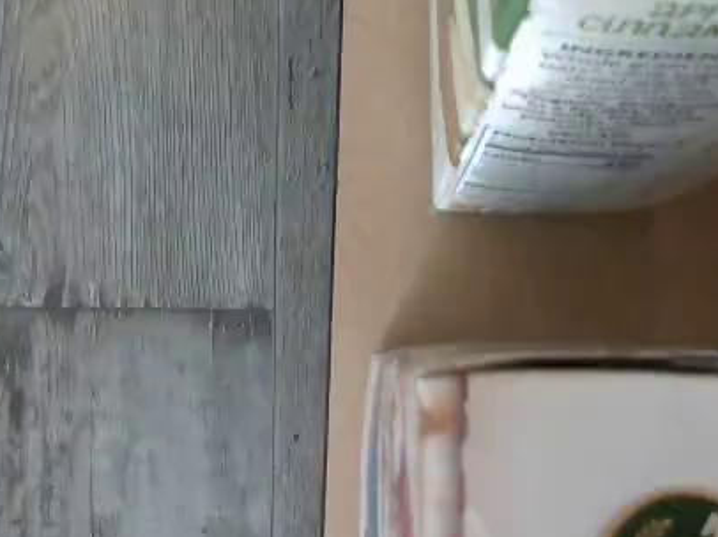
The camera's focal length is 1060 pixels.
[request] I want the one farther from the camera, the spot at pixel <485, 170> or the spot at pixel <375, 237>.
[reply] the spot at pixel <375, 237>
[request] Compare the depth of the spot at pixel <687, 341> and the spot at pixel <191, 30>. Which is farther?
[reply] the spot at pixel <191, 30>
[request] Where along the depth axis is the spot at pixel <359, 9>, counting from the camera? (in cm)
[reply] about 32.0 centimetres
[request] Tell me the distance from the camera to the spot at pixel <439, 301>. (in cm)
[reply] about 31.1 centimetres
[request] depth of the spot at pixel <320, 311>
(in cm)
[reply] about 39.2 centimetres
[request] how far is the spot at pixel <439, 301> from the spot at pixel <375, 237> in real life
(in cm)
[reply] about 2.7 centimetres
